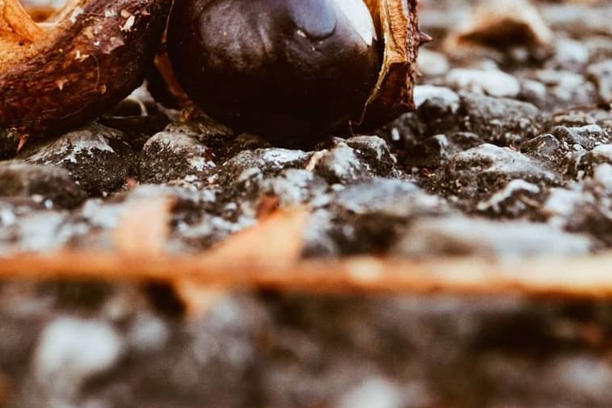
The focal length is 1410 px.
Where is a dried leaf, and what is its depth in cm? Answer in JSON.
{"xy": [502, 27], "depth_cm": 30.0}
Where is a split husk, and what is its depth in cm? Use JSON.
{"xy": [58, 46], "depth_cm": 21.2}
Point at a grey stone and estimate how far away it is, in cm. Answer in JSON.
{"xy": [24, 182], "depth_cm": 20.2}
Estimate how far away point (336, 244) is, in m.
0.19
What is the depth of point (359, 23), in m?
0.22
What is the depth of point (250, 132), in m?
0.23
